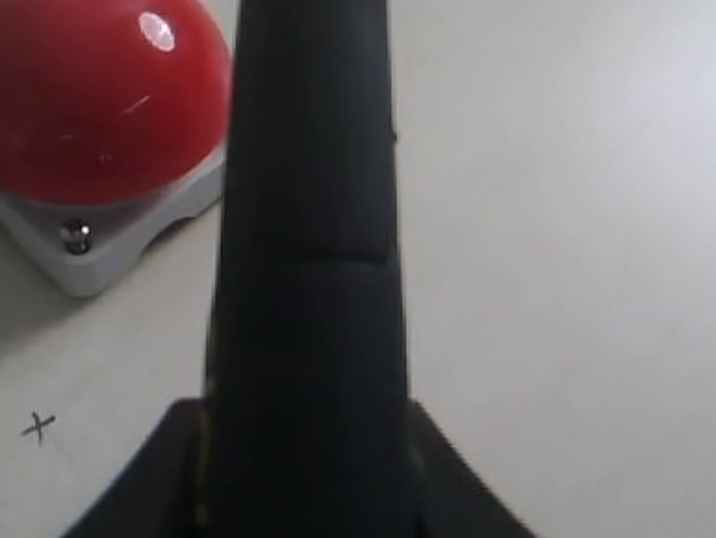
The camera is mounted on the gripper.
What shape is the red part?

A rounded dome

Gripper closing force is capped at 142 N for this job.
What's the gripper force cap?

142 N

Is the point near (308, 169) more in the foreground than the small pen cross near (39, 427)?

yes

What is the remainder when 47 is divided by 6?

The remainder is 5, since 6 times 7 is 42.

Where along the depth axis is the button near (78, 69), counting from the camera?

around 241 mm

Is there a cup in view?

No, there isn't

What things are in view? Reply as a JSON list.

["red dome on a light base", "black gripper", "small dark cross mark", "pale surface"]

